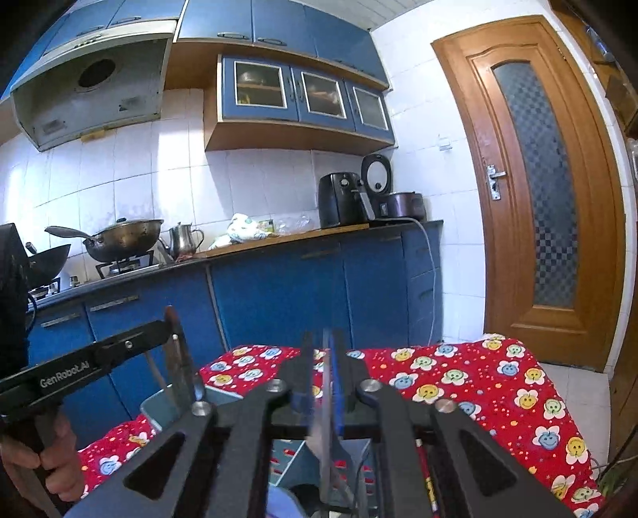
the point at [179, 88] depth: 33.6 in
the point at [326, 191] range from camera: 45.8 in
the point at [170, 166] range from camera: 36.2 in
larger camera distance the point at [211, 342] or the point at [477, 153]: the point at [477, 153]
